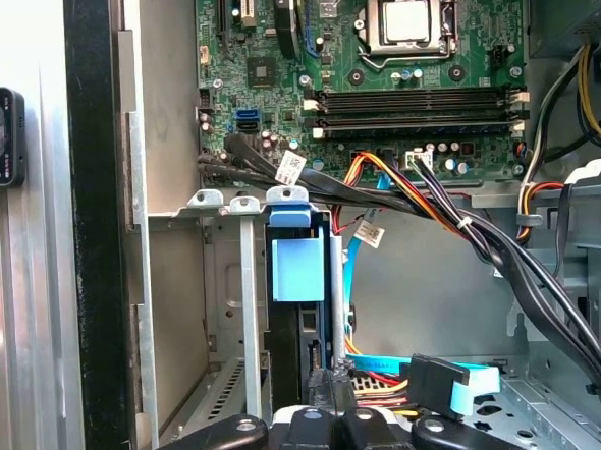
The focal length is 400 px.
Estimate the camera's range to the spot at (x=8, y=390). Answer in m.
0.341 m
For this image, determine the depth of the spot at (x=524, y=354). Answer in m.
0.314 m
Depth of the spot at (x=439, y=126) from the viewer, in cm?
27.2 cm
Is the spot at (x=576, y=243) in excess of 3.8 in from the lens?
yes
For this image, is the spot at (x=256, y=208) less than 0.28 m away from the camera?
yes
